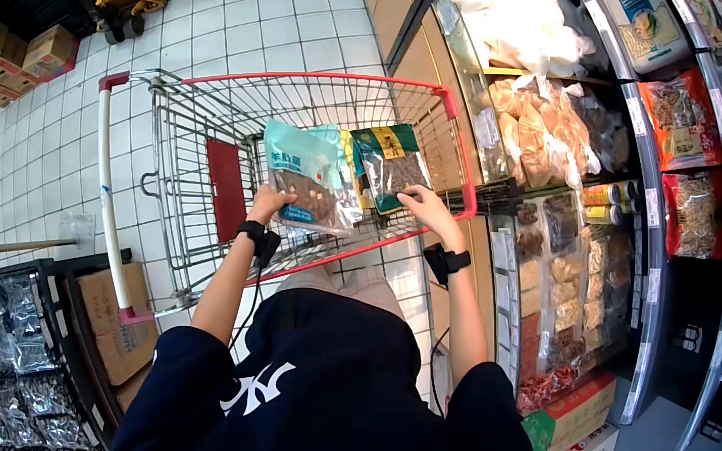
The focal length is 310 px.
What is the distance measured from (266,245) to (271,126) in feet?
1.114

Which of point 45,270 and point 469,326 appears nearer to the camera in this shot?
point 469,326

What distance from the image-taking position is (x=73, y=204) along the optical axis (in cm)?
124.8

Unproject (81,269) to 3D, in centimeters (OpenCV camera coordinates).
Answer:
(-109.3, 17.6, 84.6)

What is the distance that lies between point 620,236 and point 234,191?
1.275 meters

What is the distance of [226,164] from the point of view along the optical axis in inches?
29.83

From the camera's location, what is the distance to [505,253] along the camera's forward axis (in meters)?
0.763

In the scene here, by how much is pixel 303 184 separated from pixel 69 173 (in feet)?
5.638

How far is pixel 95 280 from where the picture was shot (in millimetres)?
918

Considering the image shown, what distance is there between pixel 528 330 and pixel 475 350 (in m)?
0.471

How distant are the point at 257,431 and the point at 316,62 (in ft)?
5.460

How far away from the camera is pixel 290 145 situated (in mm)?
740

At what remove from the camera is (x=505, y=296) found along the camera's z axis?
0.791 m

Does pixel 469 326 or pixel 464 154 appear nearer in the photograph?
pixel 469 326

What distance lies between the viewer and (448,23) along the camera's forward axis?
2.490 feet

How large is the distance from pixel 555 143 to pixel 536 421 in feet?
2.965

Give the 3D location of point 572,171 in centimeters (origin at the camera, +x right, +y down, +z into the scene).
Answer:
(59.5, -14.8, 71.3)

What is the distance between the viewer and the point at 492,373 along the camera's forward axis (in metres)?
0.372

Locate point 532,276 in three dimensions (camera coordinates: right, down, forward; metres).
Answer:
(0.491, 0.142, 0.783)

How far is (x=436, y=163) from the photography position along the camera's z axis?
0.933 meters
